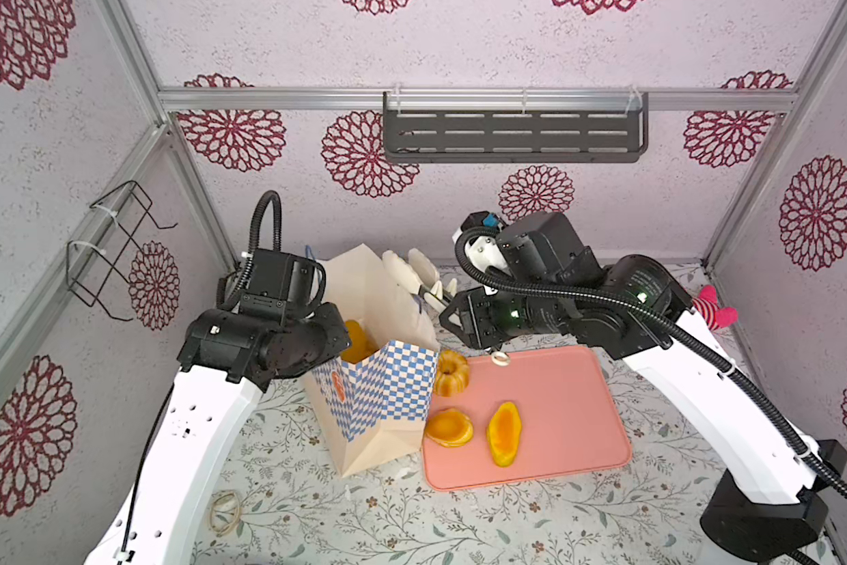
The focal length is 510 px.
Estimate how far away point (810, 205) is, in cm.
96.2
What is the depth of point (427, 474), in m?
0.898
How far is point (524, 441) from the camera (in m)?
0.936
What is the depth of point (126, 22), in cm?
83.4
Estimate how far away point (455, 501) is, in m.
0.872
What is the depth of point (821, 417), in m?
0.924
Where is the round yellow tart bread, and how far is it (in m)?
(450, 428), 0.907 m
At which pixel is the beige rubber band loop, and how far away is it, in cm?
(213, 501), 85.8 cm
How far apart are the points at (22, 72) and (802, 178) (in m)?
1.275
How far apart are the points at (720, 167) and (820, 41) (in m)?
0.272
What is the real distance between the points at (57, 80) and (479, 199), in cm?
76.1
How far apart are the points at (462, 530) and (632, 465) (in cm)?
32.6
